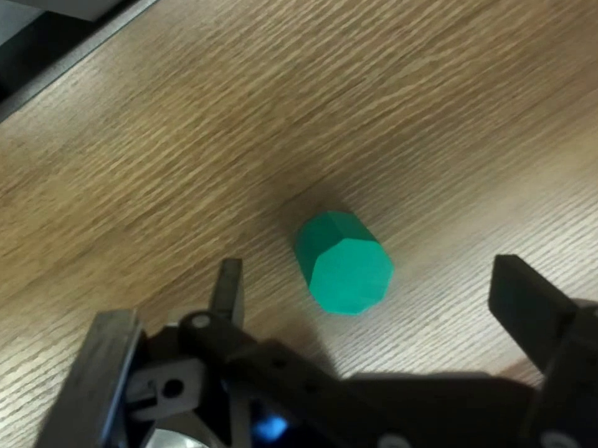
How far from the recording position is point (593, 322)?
0.115m

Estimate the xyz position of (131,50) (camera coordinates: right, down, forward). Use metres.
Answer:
(-0.072, -0.075, 0.196)

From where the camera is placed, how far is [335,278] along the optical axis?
0.656 feet

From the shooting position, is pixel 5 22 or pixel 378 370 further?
pixel 5 22

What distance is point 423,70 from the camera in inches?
8.58

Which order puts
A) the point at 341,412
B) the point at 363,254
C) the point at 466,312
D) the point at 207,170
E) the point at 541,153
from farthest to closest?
1. the point at 466,312
2. the point at 541,153
3. the point at 207,170
4. the point at 363,254
5. the point at 341,412

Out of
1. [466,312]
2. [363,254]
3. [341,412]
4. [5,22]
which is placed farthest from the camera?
[5,22]

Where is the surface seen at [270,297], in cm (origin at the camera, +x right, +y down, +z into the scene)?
(-1.5, 4.0, 24.7)

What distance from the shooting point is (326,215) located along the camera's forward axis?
0.230m

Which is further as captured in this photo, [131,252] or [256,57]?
[131,252]

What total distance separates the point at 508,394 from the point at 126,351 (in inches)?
3.18

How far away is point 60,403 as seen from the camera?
0.085m

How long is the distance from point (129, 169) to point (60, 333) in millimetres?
97

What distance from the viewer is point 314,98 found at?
0.215 m

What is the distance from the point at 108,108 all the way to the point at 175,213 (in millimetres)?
56

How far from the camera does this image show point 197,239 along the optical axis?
0.754 feet

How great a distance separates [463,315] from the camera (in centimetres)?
27.1

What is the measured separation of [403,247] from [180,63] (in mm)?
146

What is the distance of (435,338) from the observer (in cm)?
27.4

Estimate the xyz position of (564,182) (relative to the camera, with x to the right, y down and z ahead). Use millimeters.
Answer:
(143, -23, 251)

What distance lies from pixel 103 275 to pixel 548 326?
19.5 centimetres

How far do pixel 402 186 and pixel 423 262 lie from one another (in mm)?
47
